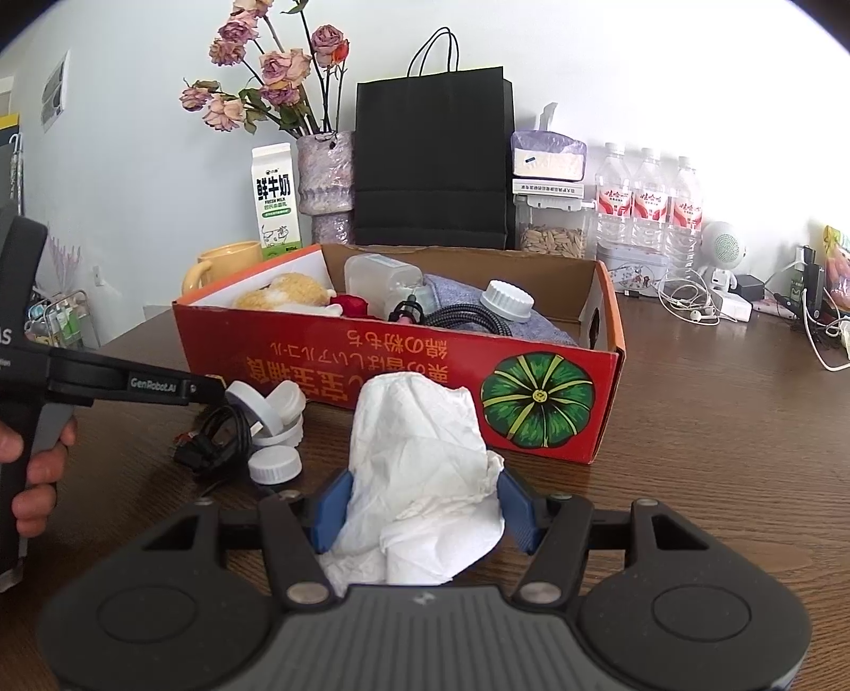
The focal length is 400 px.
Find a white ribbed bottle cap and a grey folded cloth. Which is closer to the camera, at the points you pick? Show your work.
White ribbed bottle cap: at (508, 301), depth ≈ 27.7 cm
Grey folded cloth: at (452, 290), depth ≈ 30.5 cm
Compare the depths: 27.7 < 30.5
Answer: white ribbed bottle cap
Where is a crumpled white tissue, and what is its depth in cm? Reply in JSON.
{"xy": [425, 479], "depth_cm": 13.6}
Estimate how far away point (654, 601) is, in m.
0.048
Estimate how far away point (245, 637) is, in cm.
4.2
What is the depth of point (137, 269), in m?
1.052
